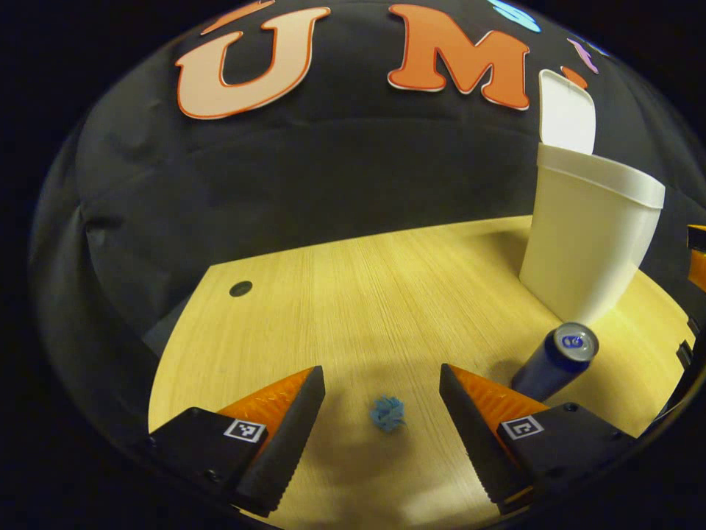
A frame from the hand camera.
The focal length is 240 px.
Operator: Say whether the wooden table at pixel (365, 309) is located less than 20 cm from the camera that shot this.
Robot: No
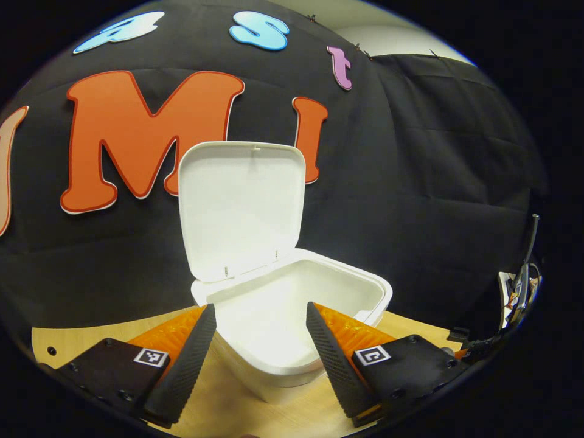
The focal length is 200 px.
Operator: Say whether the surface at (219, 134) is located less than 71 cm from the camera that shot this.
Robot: Yes
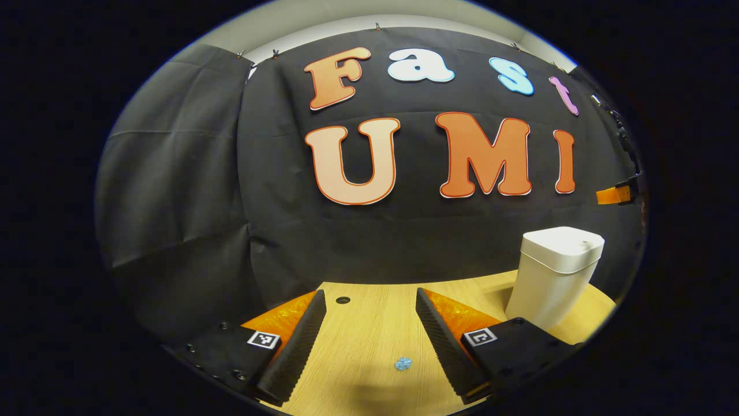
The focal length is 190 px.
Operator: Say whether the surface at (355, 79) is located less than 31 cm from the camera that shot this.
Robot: No
